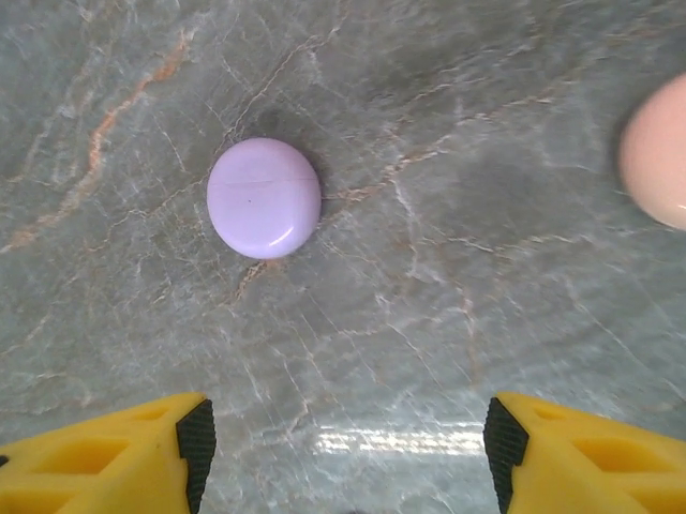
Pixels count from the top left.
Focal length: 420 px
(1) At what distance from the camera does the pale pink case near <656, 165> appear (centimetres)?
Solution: ~12.3cm
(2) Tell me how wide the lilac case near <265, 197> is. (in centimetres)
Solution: ~4.8cm
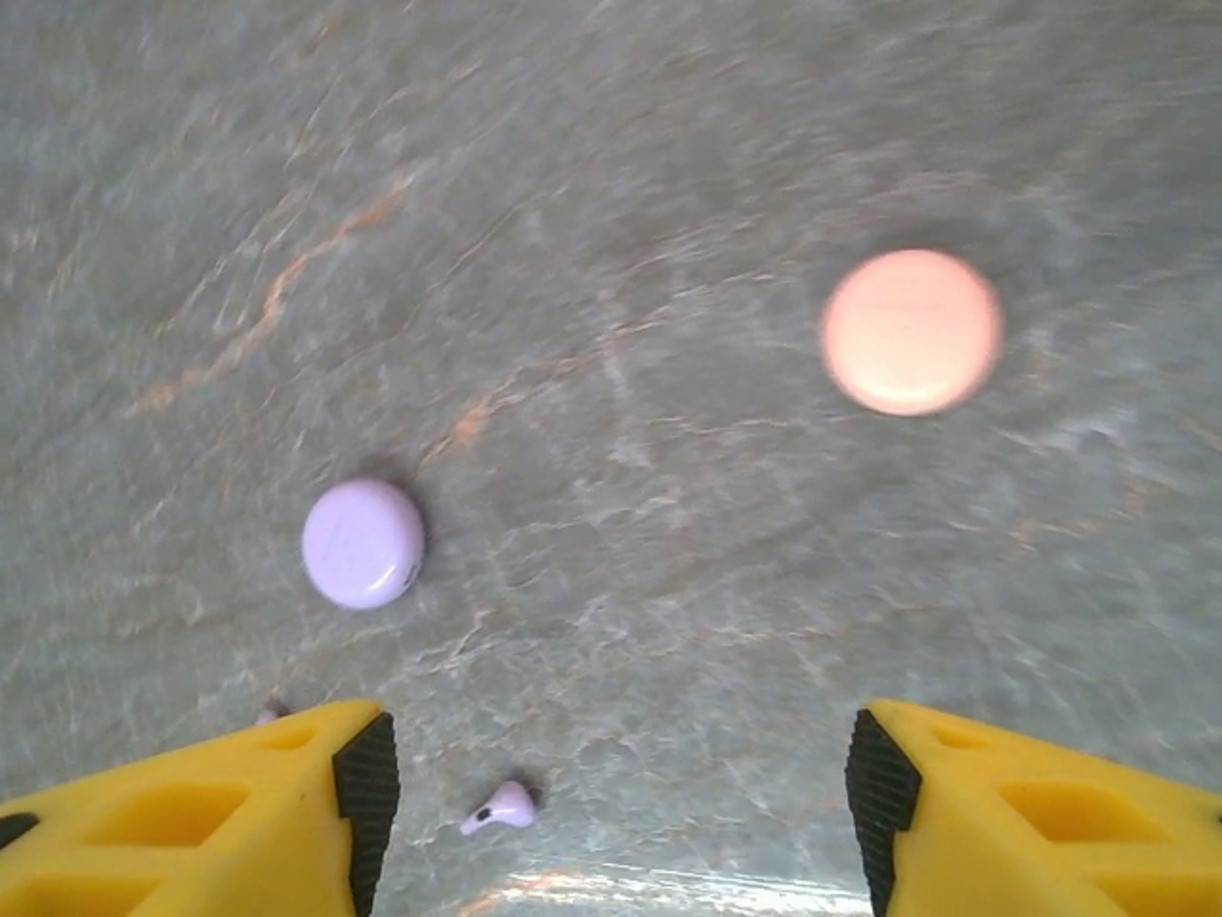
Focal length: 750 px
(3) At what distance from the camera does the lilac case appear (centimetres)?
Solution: ~27.6cm
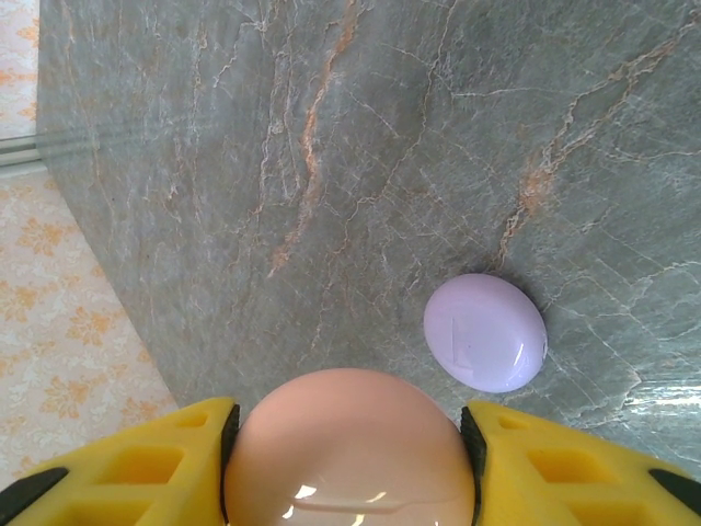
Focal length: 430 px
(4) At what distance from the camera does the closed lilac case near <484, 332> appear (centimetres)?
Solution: ~16.0cm
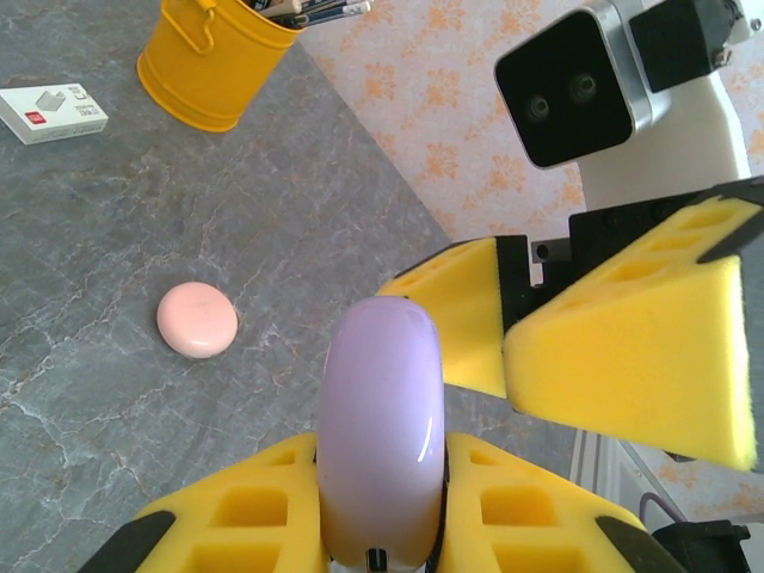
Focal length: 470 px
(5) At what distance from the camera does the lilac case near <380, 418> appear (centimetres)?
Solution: ~6.6cm
